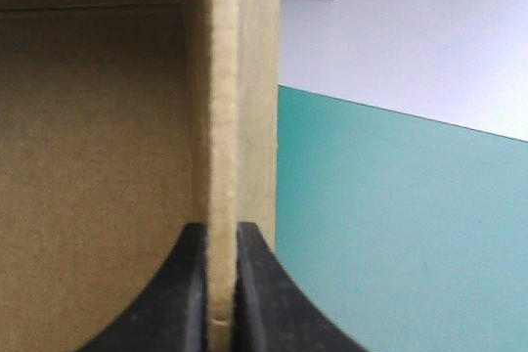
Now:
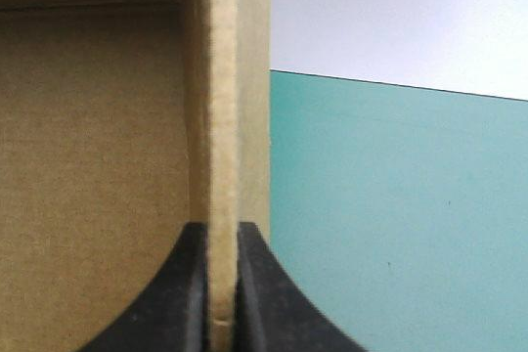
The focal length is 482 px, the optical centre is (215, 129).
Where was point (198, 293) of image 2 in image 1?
on the gripper
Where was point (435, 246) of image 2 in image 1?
[466, 253]
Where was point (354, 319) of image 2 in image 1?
[392, 301]
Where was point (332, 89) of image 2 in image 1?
[385, 119]
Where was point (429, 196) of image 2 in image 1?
[464, 213]
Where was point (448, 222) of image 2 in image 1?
[478, 235]
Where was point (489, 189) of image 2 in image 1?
[516, 213]
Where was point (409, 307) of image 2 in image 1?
[439, 298]
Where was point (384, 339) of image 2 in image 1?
[417, 320]
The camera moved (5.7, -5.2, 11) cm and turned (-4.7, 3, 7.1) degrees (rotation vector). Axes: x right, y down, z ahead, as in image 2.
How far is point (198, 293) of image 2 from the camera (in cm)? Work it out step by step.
In image 1: it moves with the camera, so can't triangulate
Depth by eye ~ 8.6 cm
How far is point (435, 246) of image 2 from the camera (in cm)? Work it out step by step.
In image 1: (466, 253)
Lens distortion: small
Corrected for the turn = (466, 253) rotated by (4.7, -3, -7.1) degrees = (442, 180)
Parallax in y = 180 - 246 = -66 px
Pixels from centre = 180 - 129 = 51 px
Depth = (focal length * move down - pixels from centre * move ahead) / parallax = (482 * (-5.2) - 51 * 11) / (-66) = (-2506.4 - 561) / (-66) = -3067.4 / (-66) = 46.5 cm
